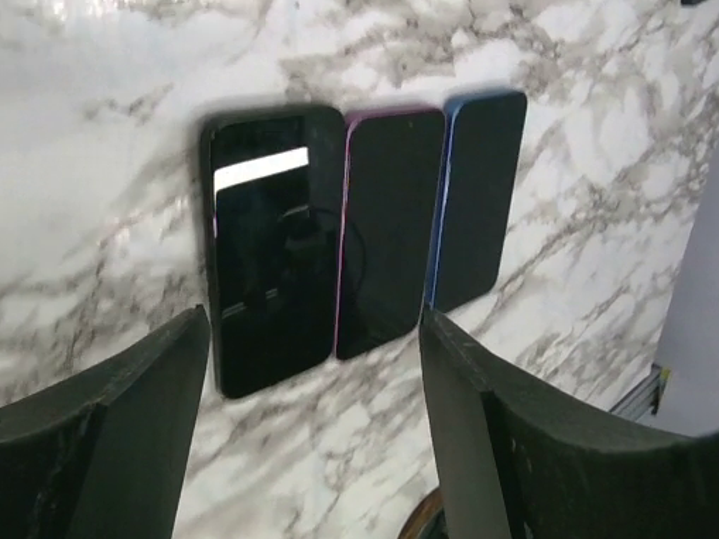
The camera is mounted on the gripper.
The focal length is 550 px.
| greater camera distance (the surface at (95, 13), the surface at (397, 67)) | The surface at (397, 67) |
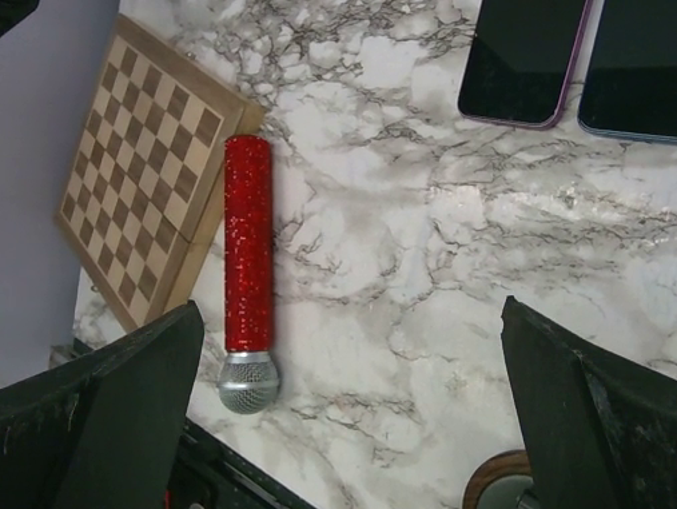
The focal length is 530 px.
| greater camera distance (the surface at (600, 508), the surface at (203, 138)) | The surface at (203, 138) |
